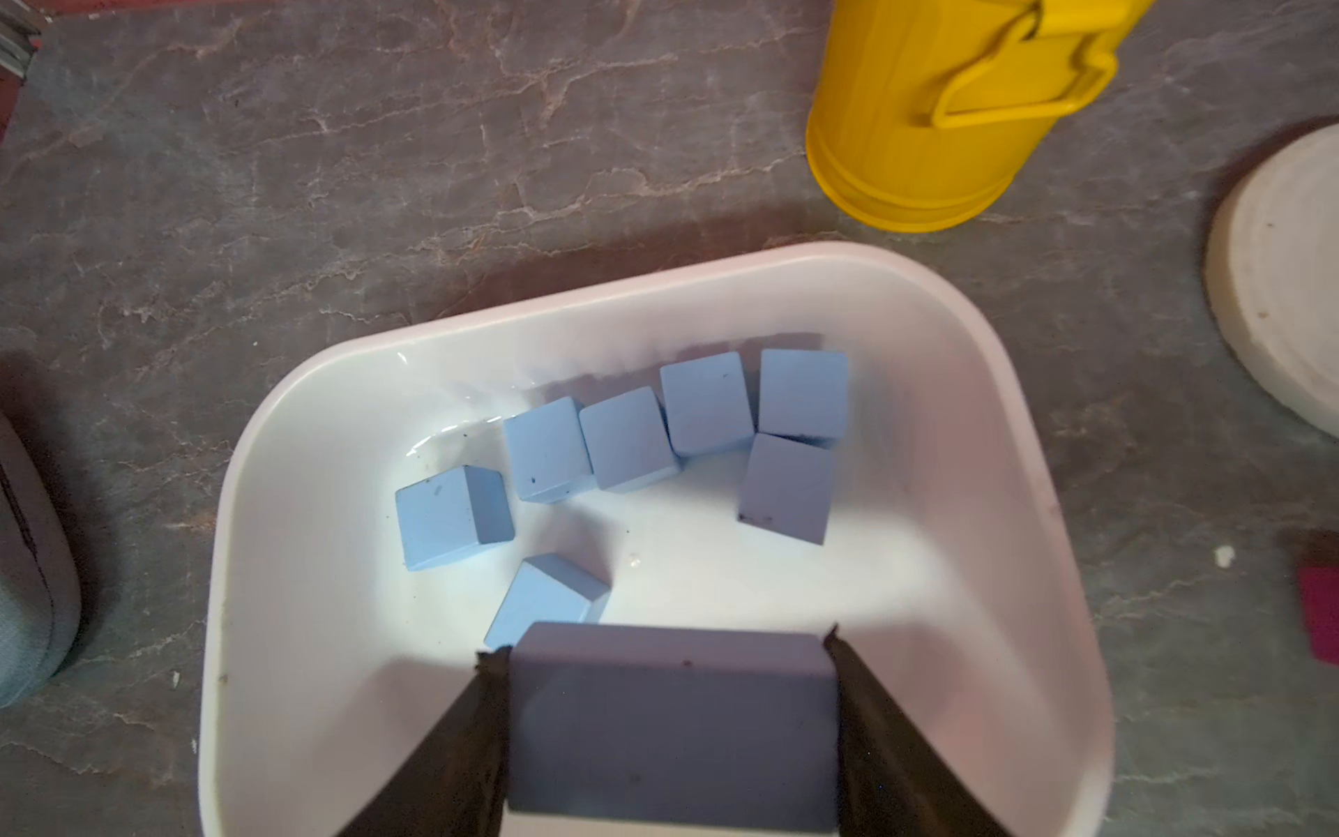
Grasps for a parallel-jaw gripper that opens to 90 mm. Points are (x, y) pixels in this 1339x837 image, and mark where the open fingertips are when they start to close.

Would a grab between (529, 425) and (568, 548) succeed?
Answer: No

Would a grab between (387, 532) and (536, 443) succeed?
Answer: No

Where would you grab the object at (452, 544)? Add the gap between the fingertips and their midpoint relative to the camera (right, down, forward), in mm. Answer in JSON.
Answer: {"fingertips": [[455, 462], [473, 581]], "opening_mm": 47, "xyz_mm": [-82, 43, 197]}

